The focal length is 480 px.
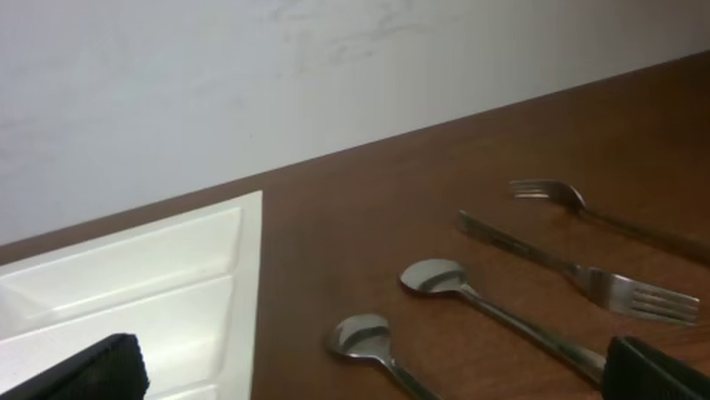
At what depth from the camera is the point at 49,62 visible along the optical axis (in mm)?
540

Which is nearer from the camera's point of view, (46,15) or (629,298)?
(629,298)

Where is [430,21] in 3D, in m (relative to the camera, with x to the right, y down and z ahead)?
(0.090, -0.213, 0.562)

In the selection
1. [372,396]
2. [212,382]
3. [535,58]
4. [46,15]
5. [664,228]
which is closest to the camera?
[212,382]

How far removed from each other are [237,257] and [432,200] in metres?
0.198

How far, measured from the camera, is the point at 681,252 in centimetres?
33.5

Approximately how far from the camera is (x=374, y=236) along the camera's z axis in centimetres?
44.8

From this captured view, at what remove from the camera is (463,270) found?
0.375m

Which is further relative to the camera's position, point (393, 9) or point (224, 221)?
point (393, 9)

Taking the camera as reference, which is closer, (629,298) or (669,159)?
(629,298)

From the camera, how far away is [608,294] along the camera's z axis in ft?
1.042

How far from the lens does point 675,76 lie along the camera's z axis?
585mm

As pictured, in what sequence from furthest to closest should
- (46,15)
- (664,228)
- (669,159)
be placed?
(46,15)
(669,159)
(664,228)

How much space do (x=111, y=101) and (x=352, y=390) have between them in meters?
0.452

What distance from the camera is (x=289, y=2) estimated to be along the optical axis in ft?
1.757

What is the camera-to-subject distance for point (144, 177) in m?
0.620

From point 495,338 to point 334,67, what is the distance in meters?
0.383

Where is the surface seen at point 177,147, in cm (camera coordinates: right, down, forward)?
(-22.2, -6.6, 60.5)

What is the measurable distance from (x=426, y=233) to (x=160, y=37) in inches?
14.55

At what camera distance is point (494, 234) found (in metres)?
0.403

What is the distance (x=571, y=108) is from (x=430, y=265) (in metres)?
0.323

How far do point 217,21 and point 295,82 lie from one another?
11.1 centimetres

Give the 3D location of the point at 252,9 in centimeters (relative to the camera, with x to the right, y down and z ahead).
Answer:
(-11.5, -21.4, 53.5)
